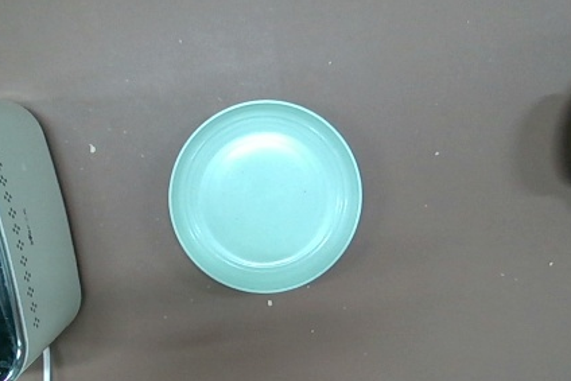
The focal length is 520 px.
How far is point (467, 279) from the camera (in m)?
0.57
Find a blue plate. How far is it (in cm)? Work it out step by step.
Position in the image: (265, 190)
Endpoints: (197, 264), (333, 128)
Apparent size = √((333 - 197)² + (264 - 128)²) = 192 px
True size ≈ 19.7 cm
Depth = focal length · true size / apparent size = 520 · 19.7 / 192 = 53.4 cm
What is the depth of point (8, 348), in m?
0.40
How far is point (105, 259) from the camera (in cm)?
57.0
